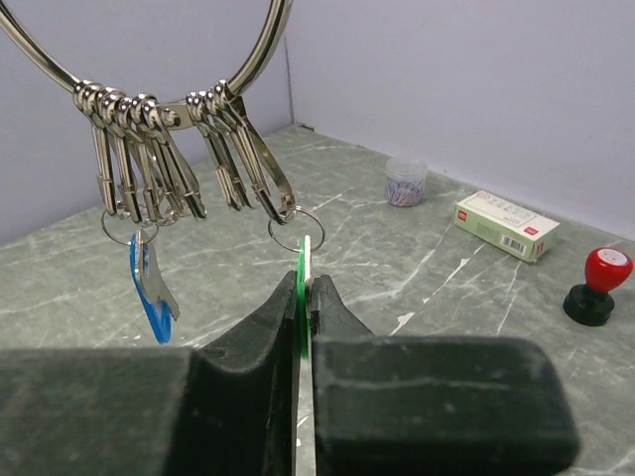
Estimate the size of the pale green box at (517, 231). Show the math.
Physical size ≈ 12.1 cm
Edge pixels: (457, 205), (551, 246)
Size in the image = sqrt((551 - 457)^2 + (246 - 205)^2) = 103 px
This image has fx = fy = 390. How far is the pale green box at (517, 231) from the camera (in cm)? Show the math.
Depth = focal length * physical size / size in the image = 390 * 12.1 / 103 = 45.8 cm
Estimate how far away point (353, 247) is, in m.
0.505
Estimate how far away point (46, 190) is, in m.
0.586
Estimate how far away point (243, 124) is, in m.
0.101
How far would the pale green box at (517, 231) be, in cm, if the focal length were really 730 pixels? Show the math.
Depth = focal length * physical size / size in the image = 730 * 12.1 / 103 = 85.8 cm
